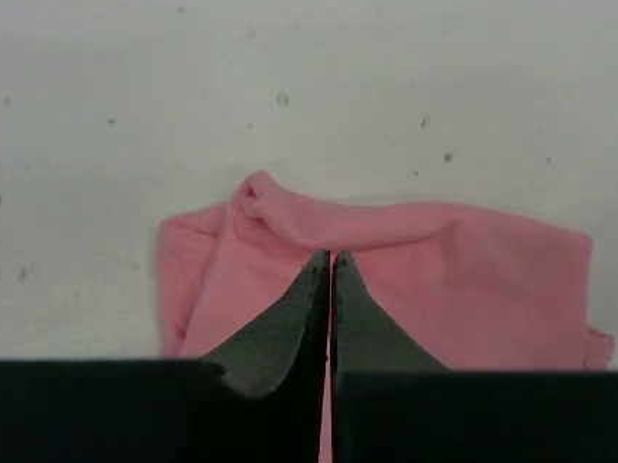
deeper object, point [387, 80] vs point [417, 350]:
point [387, 80]
deeper object, point [544, 99] vs point [226, 333]:
point [544, 99]
distance point [226, 333] to the shirt at [465, 279]:
13.7 centimetres
depth to point [55, 223]:
31.0 centimetres
the shirt at [465, 279] distance to camera:
32.3 centimetres
